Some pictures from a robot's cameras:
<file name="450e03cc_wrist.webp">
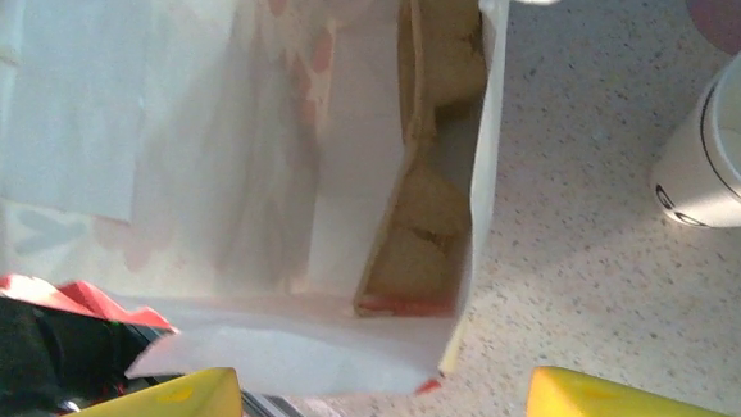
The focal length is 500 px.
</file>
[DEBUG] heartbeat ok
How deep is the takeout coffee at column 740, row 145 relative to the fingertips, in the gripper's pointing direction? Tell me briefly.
I'd say 8.9 in.
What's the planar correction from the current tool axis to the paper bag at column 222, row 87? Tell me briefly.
Just 2.8 in to the left and 0.8 in up.
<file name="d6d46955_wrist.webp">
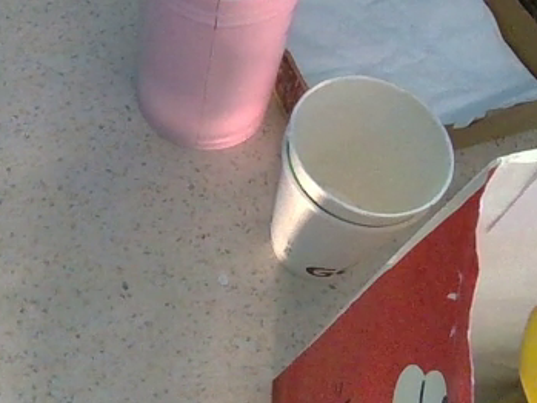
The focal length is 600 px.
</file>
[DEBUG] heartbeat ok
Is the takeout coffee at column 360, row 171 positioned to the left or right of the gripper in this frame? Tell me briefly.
From what I can see, right.
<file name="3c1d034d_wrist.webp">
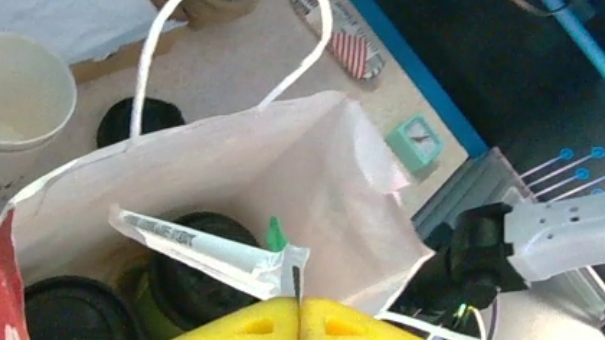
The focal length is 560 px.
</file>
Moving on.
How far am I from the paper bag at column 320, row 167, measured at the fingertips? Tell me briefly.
11.3 in away.
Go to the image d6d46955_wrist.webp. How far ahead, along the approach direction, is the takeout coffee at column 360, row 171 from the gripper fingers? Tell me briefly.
10.3 in along the approach axis.
